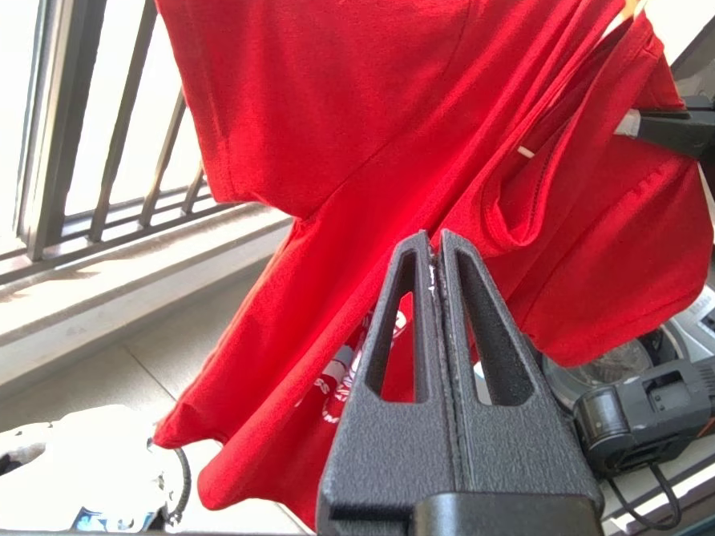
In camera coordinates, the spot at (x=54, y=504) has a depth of 787 mm.
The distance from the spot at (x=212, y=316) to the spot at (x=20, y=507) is 816 mm.
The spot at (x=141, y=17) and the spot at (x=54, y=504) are 773 mm apart.
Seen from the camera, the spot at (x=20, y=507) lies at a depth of 770 mm.
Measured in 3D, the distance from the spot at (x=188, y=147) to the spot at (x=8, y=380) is 624 mm.
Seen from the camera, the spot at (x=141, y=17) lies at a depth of 885 mm.
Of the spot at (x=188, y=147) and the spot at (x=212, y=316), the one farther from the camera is the spot at (x=212, y=316).
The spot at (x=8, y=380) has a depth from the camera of 1136 mm.
